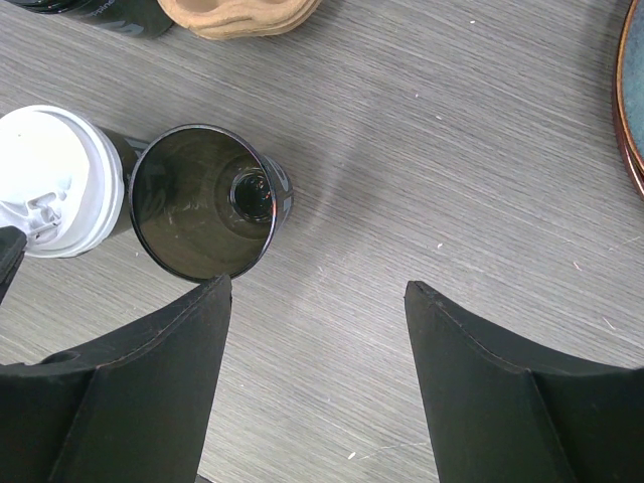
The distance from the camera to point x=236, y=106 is 299 millimeters.
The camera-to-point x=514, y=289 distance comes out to 286 millimeters.
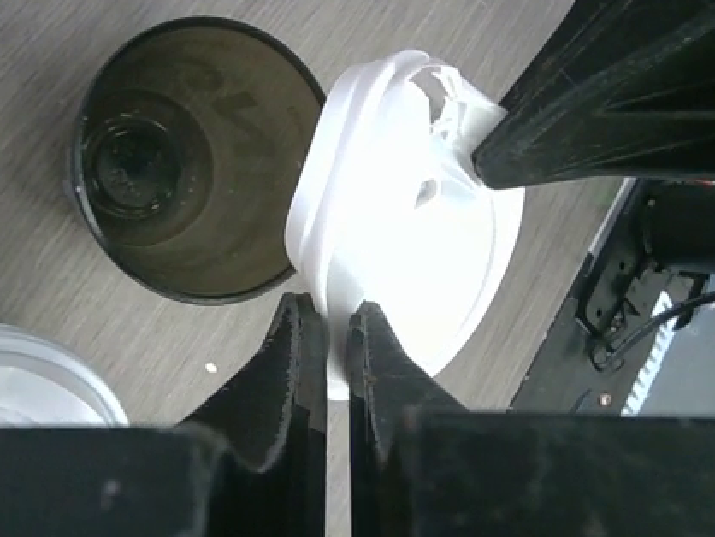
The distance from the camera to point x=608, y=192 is 470 millimeters.
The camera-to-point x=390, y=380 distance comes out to 96 millimeters.
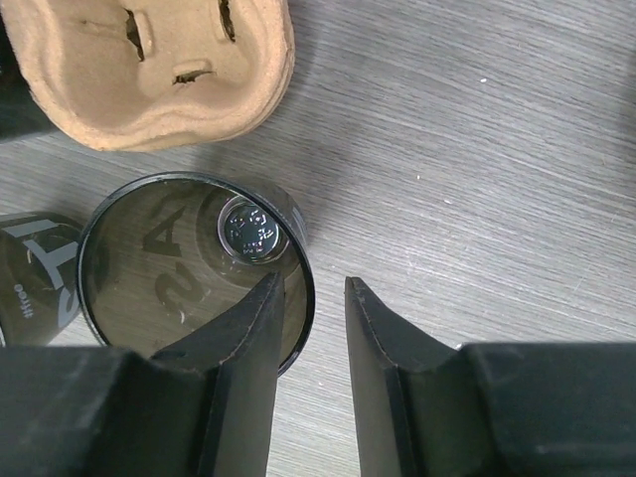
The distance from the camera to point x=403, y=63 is 198 millimeters.
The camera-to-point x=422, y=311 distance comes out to 235 millimeters.
